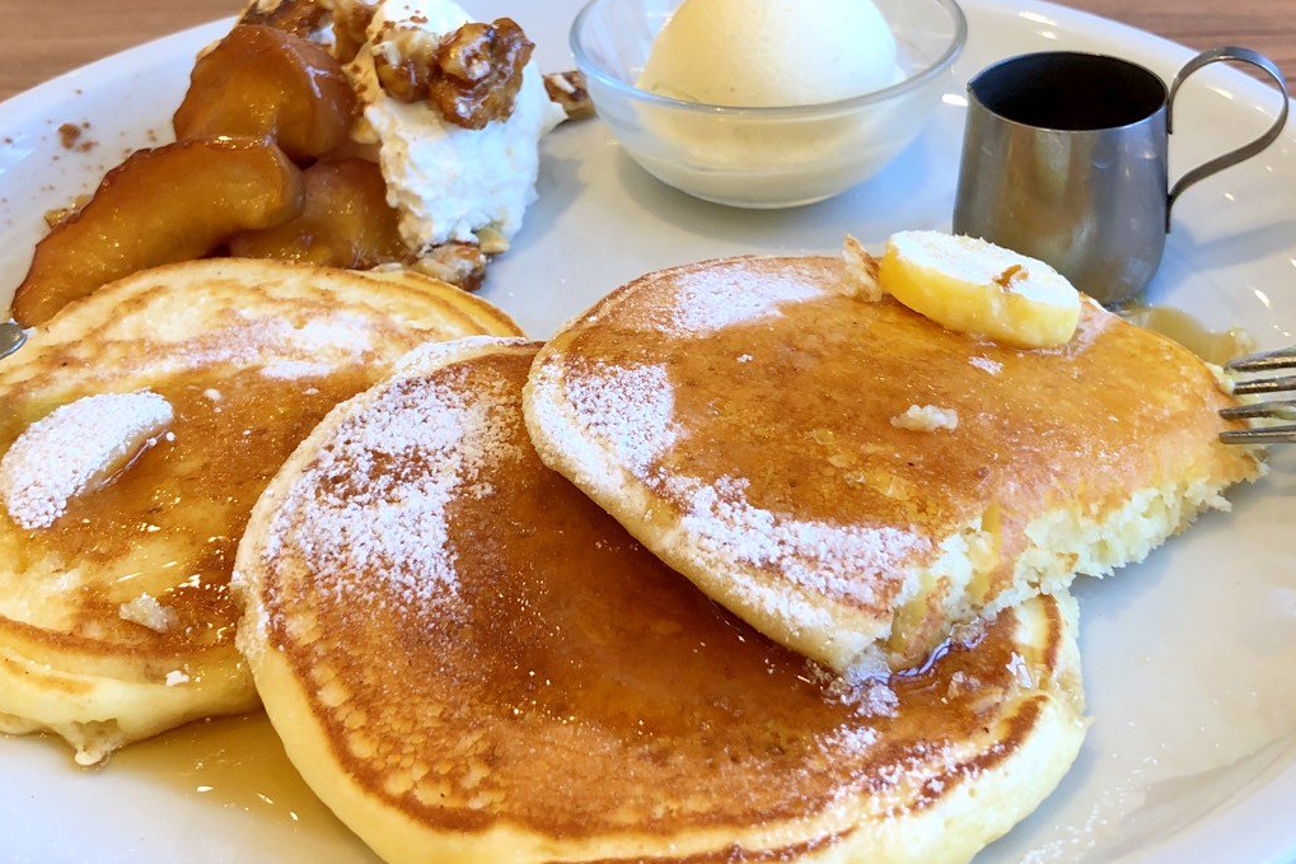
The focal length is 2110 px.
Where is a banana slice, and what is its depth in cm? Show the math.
Position in the image: (982, 288)
Endpoints: (883, 256), (1079, 321)
Apparent size = √((1079 − 883)² + (321 − 256)²) = 206 px
Physical size ≈ 3.2 cm
Distance from the camera = focal length × physical size / apparent size = 2110 × 3.2 / 206 = 32.8 cm
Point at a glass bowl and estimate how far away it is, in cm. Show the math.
Position in the image: (766, 131)
Endpoints: (592, 93), (940, 87)
Apparent size = √((940 − 592)² + (93 − 87)²) = 348 px
Physical size ≈ 6.7 cm
Distance from the camera = focal length × physical size / apparent size = 2110 × 6.7 / 348 = 40.6 cm
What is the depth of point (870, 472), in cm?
29.9
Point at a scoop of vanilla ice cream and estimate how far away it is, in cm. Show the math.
Position in the image: (771, 40)
Endpoints: (650, 52), (892, 33)
Apparent size = √((892 − 650)² + (52 − 33)²) = 243 px
Physical size ≈ 4.7 cm
Distance from the camera = focal length × physical size / apparent size = 2110 × 4.7 / 243 = 40.8 cm
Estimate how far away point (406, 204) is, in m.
0.39
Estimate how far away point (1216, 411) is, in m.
0.33
